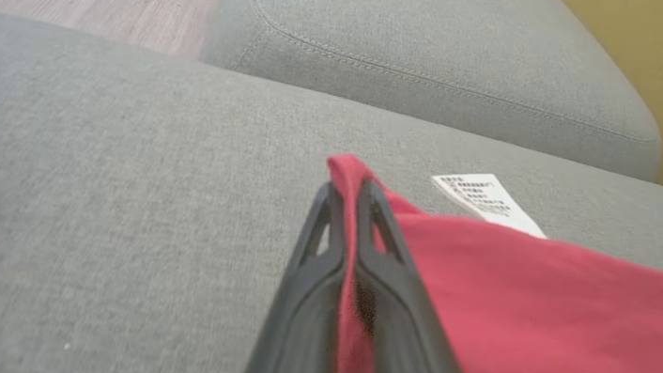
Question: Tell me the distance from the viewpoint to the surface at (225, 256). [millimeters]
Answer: 188 millimeters

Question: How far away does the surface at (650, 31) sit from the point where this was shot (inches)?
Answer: 25.3 inches

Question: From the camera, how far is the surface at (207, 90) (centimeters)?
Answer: 27.3 centimeters

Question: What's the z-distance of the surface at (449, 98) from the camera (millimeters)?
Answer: 457 millimeters

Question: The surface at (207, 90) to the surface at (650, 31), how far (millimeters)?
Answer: 685 millimeters

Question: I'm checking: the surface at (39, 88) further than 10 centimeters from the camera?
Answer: Yep

